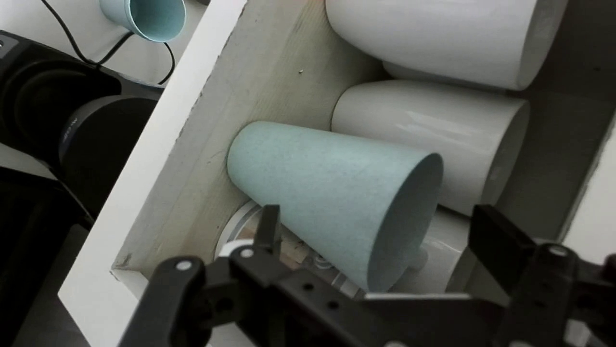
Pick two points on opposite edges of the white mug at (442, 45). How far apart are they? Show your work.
Physical size ~ 14.1 cm
Edges: (353, 45), (550, 45)
Apparent size = 550 - 353 = 197 px
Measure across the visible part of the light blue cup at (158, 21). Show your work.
Physical size ~ 11.9 cm
Edges: (112, 21), (185, 21)
Apparent size = 185 - 112 = 73 px
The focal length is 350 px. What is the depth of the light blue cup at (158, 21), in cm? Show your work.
Depth = focal length * physical size / apparent size = 350 * 11.9 / 73 = 57.1 cm
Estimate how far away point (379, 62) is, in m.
0.357
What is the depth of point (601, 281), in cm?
11.0
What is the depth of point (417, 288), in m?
0.278
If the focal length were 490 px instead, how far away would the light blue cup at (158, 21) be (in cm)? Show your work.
Depth = focal length * physical size / apparent size = 490 * 11.9 / 73 = 79.9 cm
